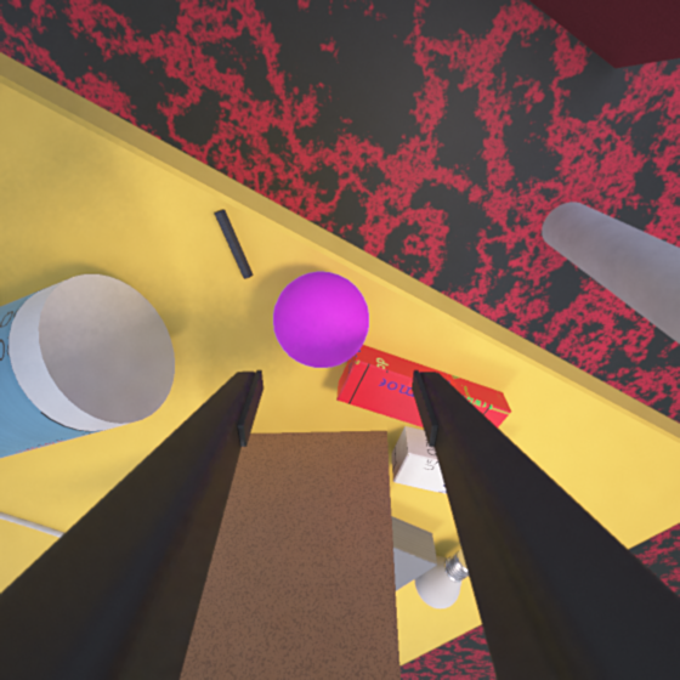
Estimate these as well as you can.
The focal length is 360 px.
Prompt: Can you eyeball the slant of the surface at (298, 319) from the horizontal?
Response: 35°

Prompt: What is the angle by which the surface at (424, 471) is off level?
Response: 0°

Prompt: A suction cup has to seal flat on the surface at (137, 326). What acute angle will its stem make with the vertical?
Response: 90°

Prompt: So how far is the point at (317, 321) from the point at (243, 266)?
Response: 5.3 cm

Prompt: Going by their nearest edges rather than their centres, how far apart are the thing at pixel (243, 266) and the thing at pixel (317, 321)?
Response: 2.0 cm

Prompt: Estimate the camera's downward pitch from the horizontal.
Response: 57°

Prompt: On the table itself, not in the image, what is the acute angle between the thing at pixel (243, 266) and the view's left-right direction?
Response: 74°

